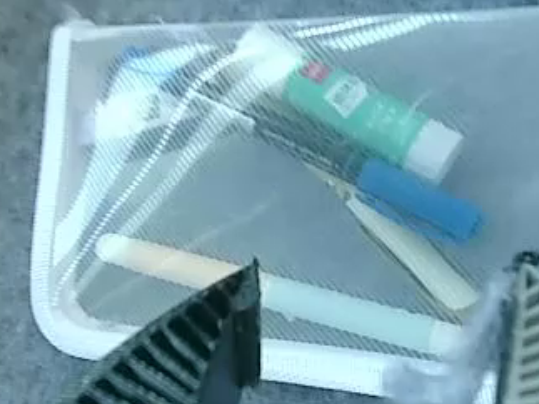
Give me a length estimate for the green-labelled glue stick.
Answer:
3.6 in.
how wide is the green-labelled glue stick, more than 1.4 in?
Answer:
No.
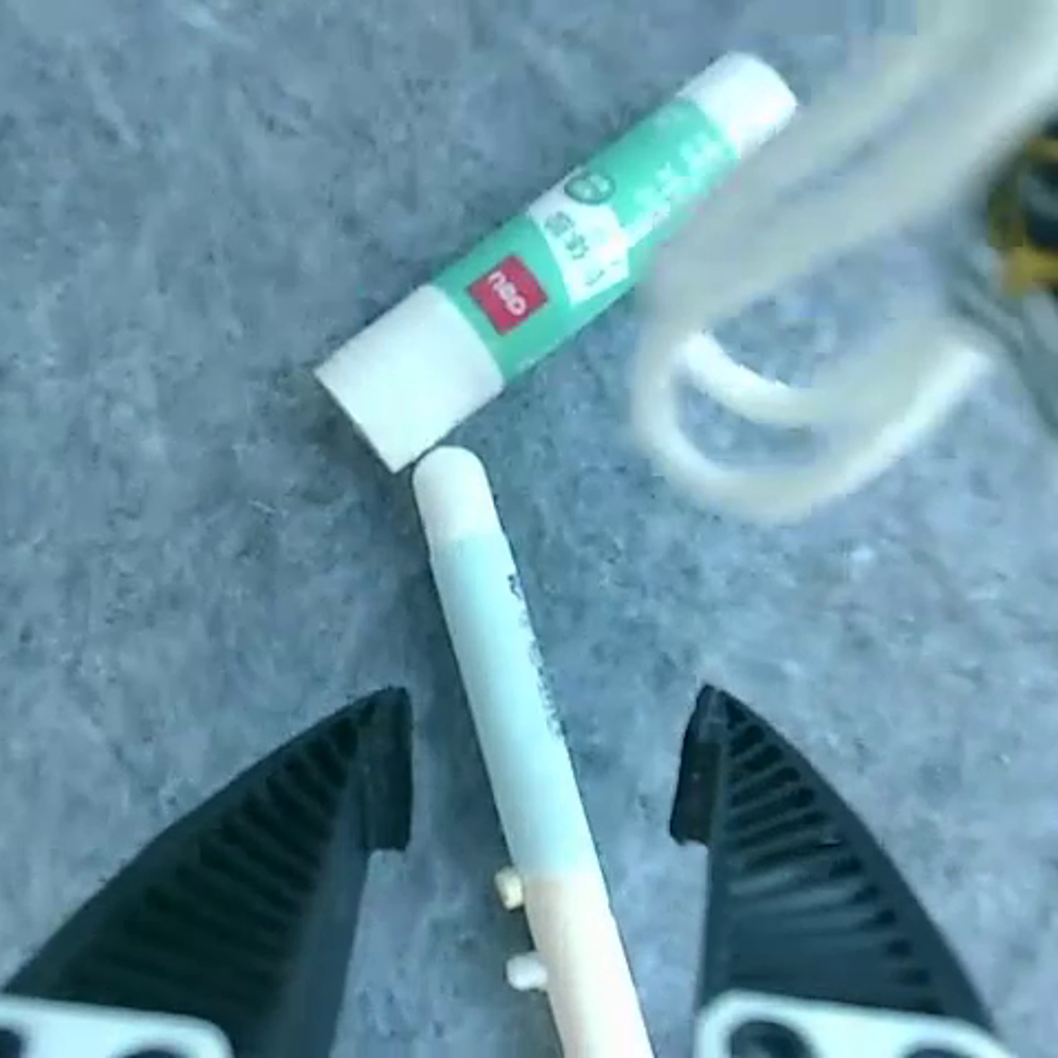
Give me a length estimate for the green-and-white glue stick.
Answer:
3.3 in.
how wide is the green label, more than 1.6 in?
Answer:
No.
